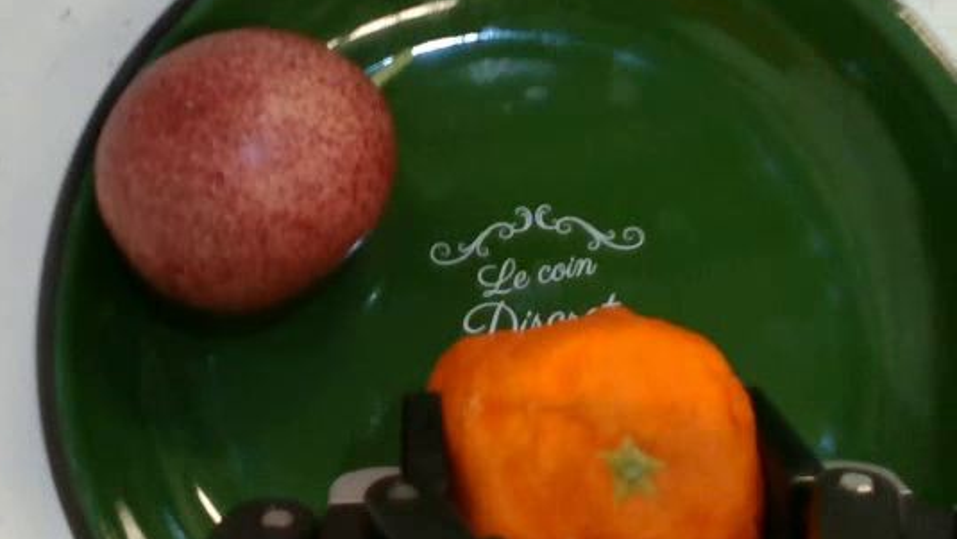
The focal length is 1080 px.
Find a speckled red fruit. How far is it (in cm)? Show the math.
Position in the image: (247, 154)
Opposite edges: (139, 269), (348, 60)
Size in pixels = √((348 - 139)² + (269 - 60)²) = 296 px
Real size ≈ 6.4 cm
Depth = focal length · real size / size in pixels = 1080 · 6.4 / 296 = 23.4 cm
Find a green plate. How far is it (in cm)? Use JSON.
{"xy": [668, 113], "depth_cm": 28.3}
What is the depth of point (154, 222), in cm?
22.4
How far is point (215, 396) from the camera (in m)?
0.263
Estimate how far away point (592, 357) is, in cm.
16.6
